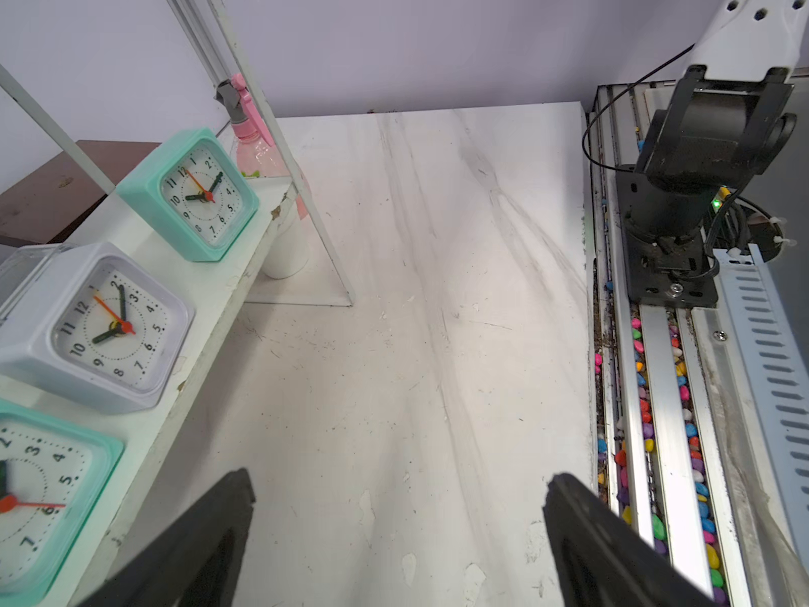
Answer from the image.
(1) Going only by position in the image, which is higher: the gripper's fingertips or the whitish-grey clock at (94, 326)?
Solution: the whitish-grey clock at (94, 326)
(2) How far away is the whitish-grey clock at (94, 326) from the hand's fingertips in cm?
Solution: 16.3
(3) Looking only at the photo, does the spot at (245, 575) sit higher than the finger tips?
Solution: no
